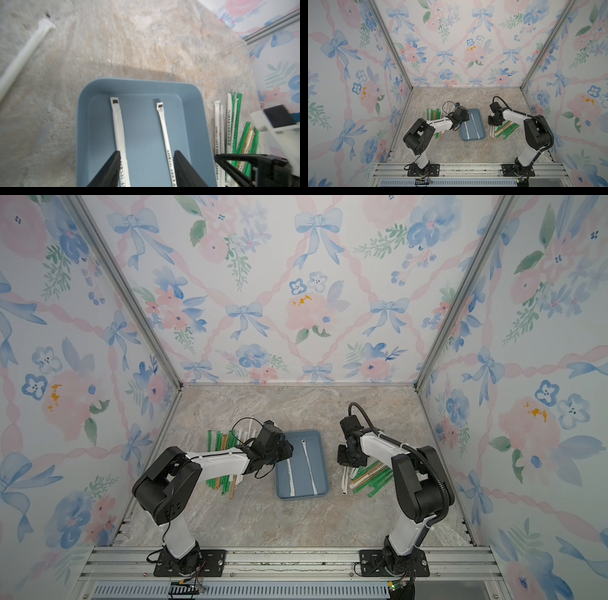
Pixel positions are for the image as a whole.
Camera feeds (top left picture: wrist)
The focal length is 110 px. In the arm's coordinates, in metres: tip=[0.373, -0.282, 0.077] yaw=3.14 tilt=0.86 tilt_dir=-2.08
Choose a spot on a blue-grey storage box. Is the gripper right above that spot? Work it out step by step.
Blue-grey storage box: pixel (141, 126)
Spot straight below the gripper: (129, 144)
Error right in the image ≈ 0.017 m
Error up in the image ≈ 0.022 m
Image right, in the arm's axes = (cos(yaw), sin(yaw)) = (cos(3.14), sin(3.14)) = (-1.000, 0.002)
Image up, in the arm's axes = (-sin(yaw), cos(yaw)) = (-0.002, -1.000)
Move = error right * image right + error up * image up = 0.017 * (-1.000, 0.002) + 0.022 * (-0.002, -1.000) = (-0.017, -0.022) m
Target = tip + move = (0.373, -0.282) + (-0.017, -0.022) = (0.356, -0.304) m
Distance to move = sqrt((-0.017)^2 + (-0.022)^2) = 0.028 m
Lined up (within 0.02 m)? 0.028 >= 0.02, so no
